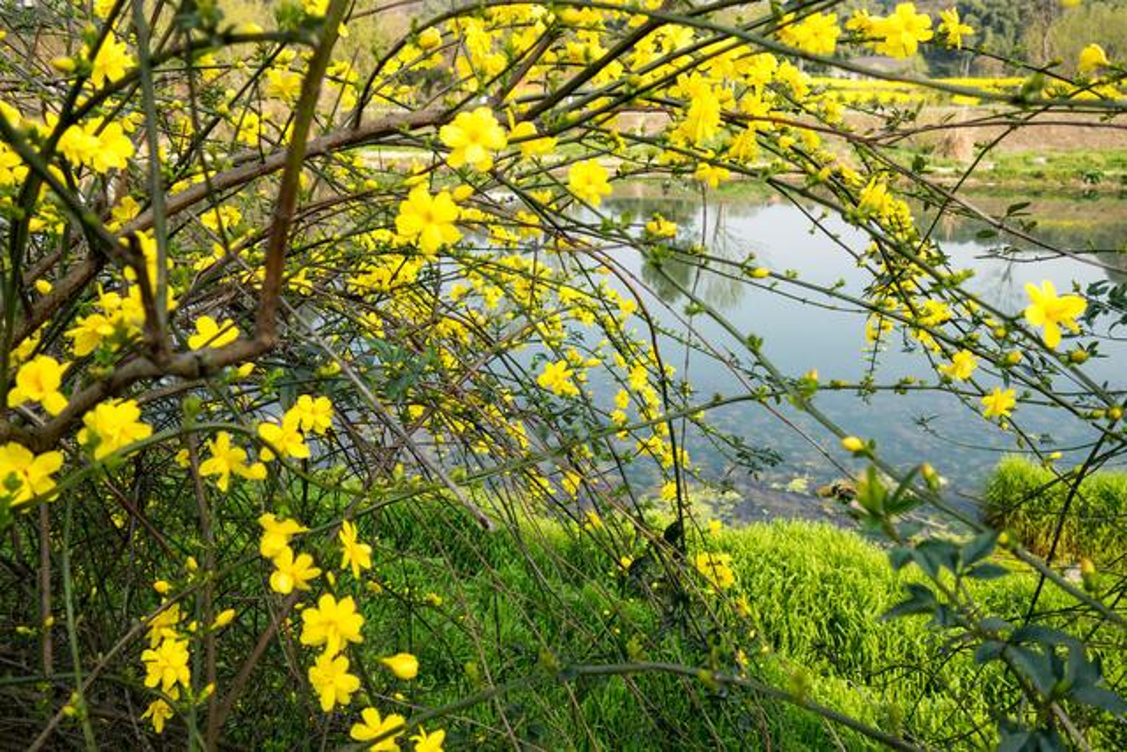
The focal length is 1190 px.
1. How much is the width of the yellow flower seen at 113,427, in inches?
Approximately 1.5 in.
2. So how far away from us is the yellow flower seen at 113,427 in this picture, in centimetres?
That's 71.1 cm.
